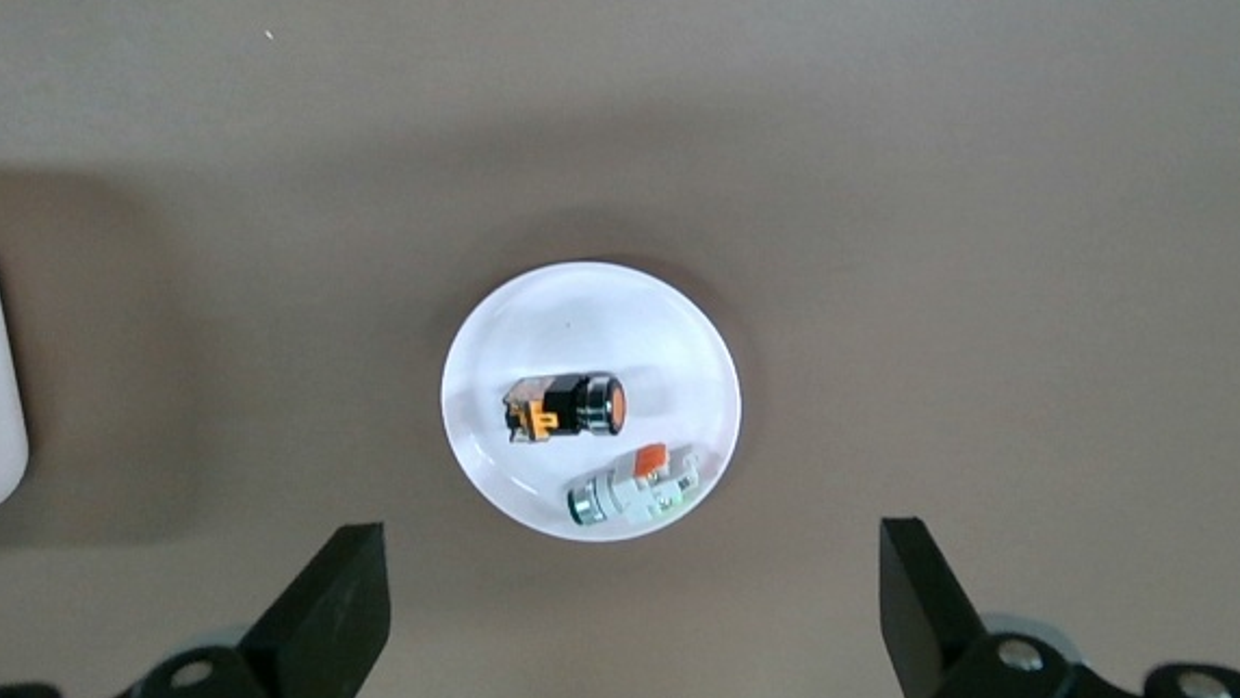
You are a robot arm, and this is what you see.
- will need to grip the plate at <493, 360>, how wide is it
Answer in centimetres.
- I'd put it at 18.7 cm.
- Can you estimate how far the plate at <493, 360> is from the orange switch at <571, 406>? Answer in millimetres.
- It comes to 64 mm.
